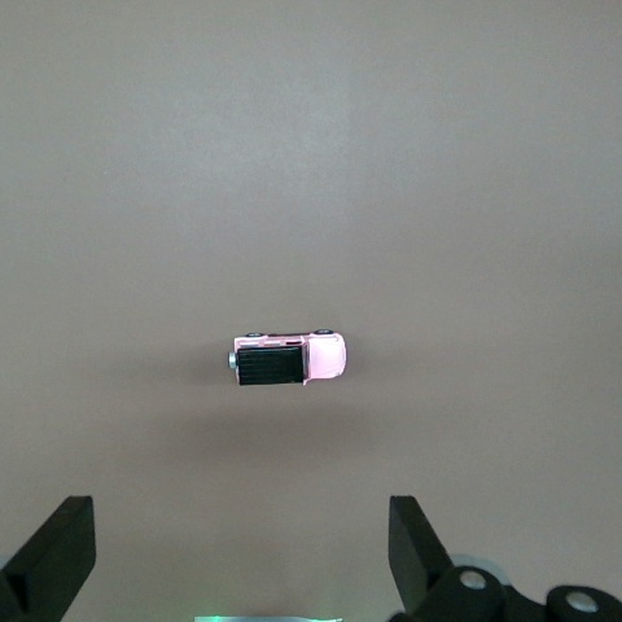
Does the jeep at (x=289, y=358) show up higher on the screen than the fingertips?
Yes.
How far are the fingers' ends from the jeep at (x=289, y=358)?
That's about 37.6 centimetres.
